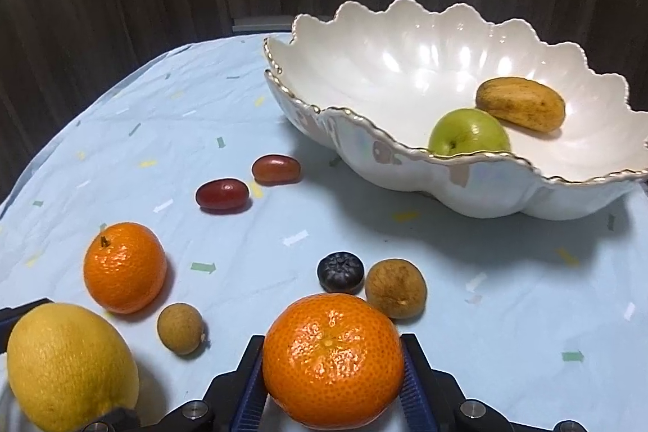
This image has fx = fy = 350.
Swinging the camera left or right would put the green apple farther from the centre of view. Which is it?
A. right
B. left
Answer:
B.
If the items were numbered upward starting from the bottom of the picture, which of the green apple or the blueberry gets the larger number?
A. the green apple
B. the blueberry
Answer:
A.
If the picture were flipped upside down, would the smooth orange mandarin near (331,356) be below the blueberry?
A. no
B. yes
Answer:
A.
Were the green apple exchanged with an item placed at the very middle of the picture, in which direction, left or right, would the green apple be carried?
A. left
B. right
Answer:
A.
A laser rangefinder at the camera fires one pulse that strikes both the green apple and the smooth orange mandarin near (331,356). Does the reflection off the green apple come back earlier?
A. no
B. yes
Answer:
A.
